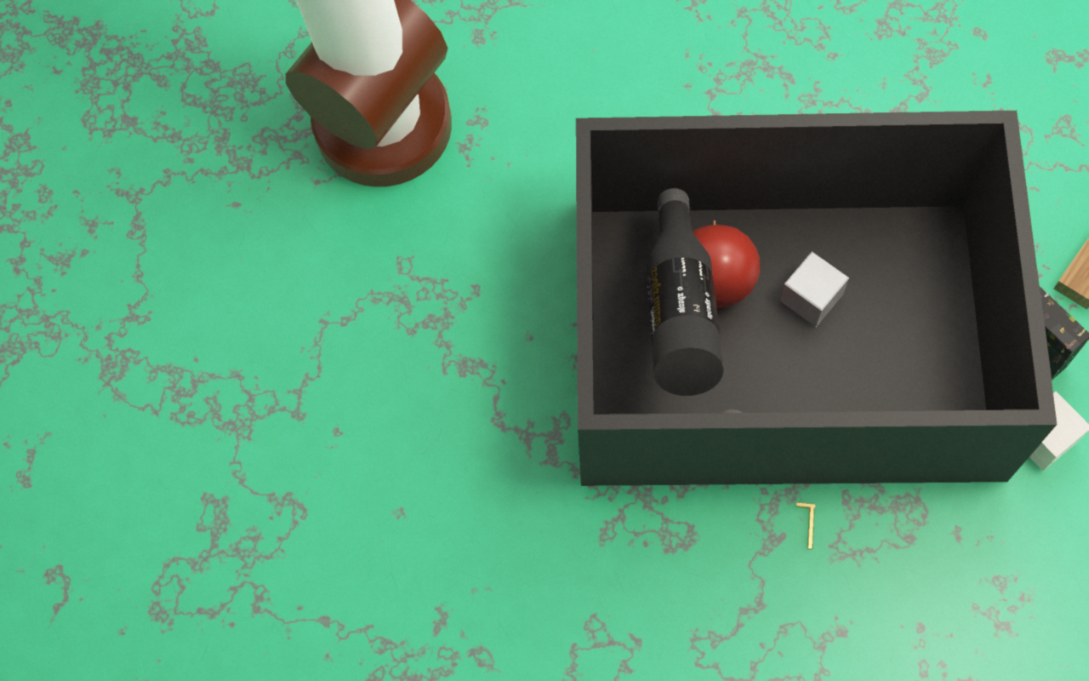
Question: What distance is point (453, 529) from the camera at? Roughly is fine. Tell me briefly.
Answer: 1.4 m, roughly.

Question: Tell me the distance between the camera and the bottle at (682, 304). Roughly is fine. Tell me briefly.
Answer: 1.3 m.

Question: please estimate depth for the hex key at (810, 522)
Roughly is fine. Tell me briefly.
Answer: I'd say 1.4 m.

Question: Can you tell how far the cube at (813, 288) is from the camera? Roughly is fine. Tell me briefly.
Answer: It's roughly 1.5 m from the lens.

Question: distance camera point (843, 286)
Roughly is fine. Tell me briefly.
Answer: Approximately 1.5 m.

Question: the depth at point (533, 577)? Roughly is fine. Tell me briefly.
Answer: I'd estimate 1.4 m.

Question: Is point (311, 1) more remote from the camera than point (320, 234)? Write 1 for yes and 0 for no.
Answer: 0

